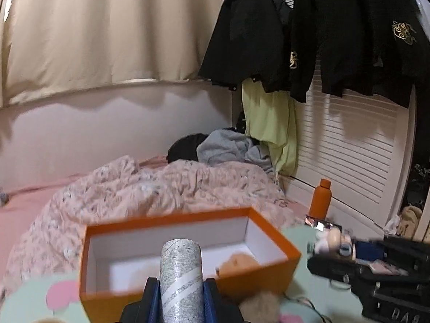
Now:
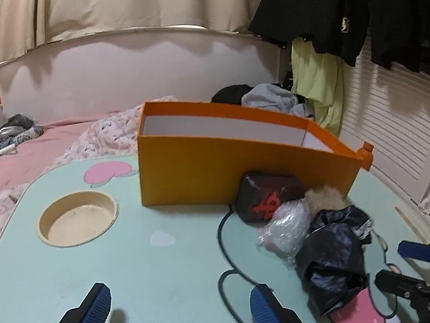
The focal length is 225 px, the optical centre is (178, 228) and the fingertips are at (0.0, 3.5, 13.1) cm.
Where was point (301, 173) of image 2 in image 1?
[235, 289]
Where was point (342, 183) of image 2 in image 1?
[279, 283]
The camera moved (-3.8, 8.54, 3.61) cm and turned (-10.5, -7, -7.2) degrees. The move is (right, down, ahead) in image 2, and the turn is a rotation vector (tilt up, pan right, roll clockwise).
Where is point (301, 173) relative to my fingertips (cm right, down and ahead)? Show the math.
Same point in image 1: (235, 289)
Lens distortion: too large to triangulate
Depth ≈ 18.6 cm
Right of the camera ≈ 11.7 cm
Down from the camera ≈ -5.3 cm
From the fingertips = (right, down, depth) - fingertips = (11.7, -5.3, 18.6) - (0.0, 3.5, 13.1) = (11.7, -8.8, 5.5) cm
Between the fingers? no
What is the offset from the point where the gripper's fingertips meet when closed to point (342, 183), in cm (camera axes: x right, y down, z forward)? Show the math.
Same point in image 1: (279, 283)
Lens distortion: too large to triangulate
Depth ≈ 19.8 cm
Right of the camera ≈ 18.3 cm
Down from the camera ≈ -5.0 cm
From the fingertips = (right, down, depth) - fingertips = (18.3, -5.0, 19.8) - (0.0, 3.5, 13.1) = (18.3, -8.5, 6.7) cm
Between the fingers? no
